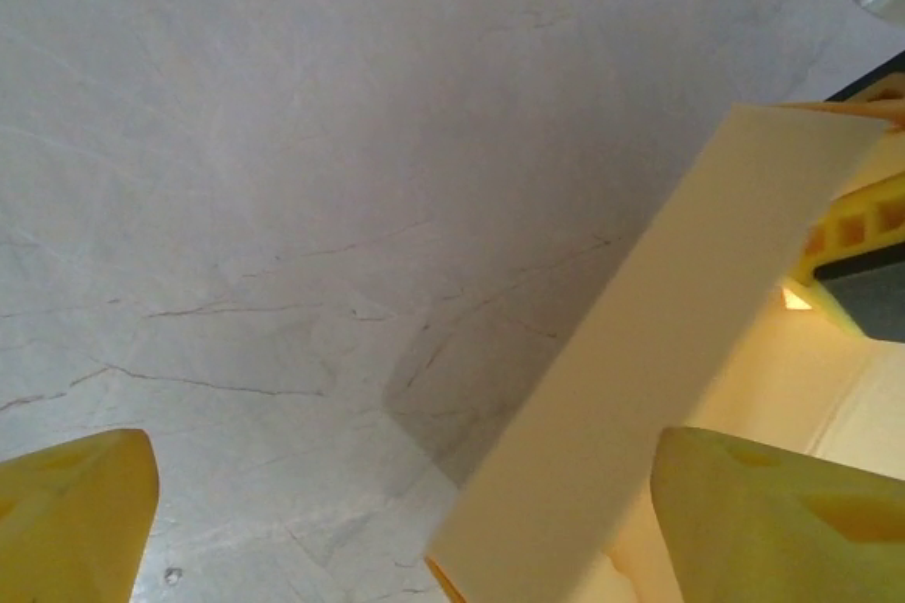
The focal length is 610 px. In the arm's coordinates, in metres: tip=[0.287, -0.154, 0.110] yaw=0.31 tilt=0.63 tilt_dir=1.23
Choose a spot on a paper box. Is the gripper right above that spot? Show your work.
Paper box: pixel (689, 338)
Spot straight below the gripper: (273, 364)
Error right in the picture ~ 0.079 m
Error up in the picture ~ 0.013 m
Picture right, in the arm's axes = (cos(yaw), sin(yaw)) = (cos(0.31), sin(0.31)) = (0.952, 0.305)
Picture up, in the arm's axes = (-sin(yaw), cos(yaw)) = (-0.305, 0.952)
Move = error right * picture right + error up * picture up = 0.079 * (0.952, 0.305) + 0.013 * (-0.305, 0.952) = (0.071, 0.036) m
New position = tip + move = (0.287, -0.154) + (0.071, 0.036) = (0.358, -0.118) m
Distance to move = sqrt(0.071**2 + 0.036**2) = 0.080 m
Lined up (within 0.02 m)? 0.080 >= 0.02, so no
